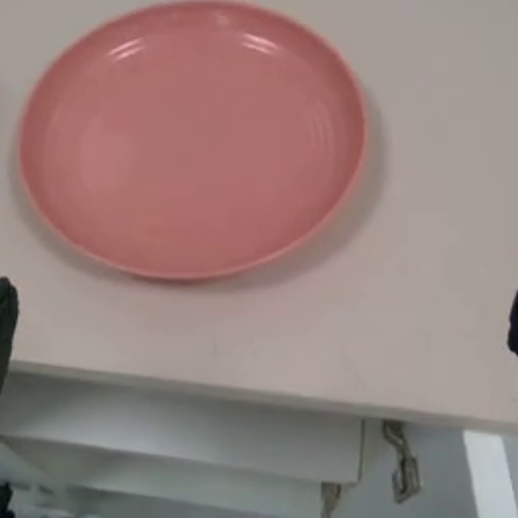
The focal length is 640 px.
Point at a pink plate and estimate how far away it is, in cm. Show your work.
Location: (194, 136)
Edge pixels: (18, 139), (365, 139)
Apparent size = 365 - 18 = 347 px
Real size ≈ 17.4 cm
Distance from the camera = focal length * real size / apparent size = 640 * 17.4 / 347 = 32.1 cm
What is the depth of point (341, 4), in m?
0.356
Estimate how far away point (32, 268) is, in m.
0.307
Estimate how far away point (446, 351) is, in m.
0.275
